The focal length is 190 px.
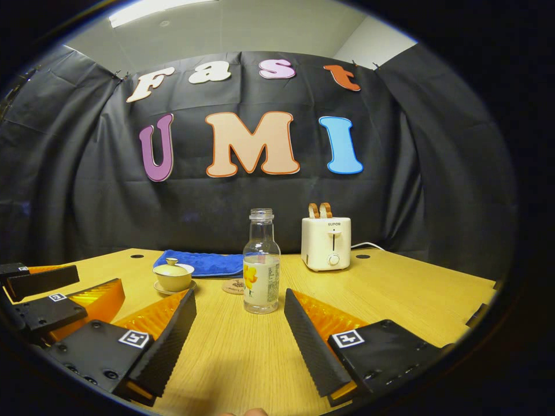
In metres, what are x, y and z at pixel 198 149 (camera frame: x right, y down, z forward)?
(-0.312, -0.273, 0.660)

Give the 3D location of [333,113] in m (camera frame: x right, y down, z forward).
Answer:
(0.276, -0.482, 0.713)

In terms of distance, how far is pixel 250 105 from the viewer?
679 millimetres

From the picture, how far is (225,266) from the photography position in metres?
0.476

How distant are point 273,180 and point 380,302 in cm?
57.8

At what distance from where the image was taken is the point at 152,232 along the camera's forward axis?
67.6 centimetres

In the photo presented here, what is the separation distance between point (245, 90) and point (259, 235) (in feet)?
2.567

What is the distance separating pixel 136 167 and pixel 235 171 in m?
0.489

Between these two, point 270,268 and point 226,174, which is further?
point 226,174

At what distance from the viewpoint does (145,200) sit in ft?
2.159

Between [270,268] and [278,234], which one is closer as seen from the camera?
[270,268]

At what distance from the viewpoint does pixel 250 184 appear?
69.1 centimetres

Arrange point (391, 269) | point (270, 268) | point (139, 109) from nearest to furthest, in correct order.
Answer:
point (270, 268) < point (391, 269) < point (139, 109)

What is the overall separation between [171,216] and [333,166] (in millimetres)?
712

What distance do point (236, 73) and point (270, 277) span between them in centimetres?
99.9

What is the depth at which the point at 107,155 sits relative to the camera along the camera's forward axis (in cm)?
60.2

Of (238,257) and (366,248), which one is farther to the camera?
(366,248)

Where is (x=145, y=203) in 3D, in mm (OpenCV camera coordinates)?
(-578, -29, 659)

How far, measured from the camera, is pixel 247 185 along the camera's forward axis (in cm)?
69.0

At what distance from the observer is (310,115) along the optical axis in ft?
2.309

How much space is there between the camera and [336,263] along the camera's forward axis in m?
0.481

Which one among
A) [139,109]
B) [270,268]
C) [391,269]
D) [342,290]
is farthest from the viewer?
[139,109]

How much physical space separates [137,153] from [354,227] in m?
1.045
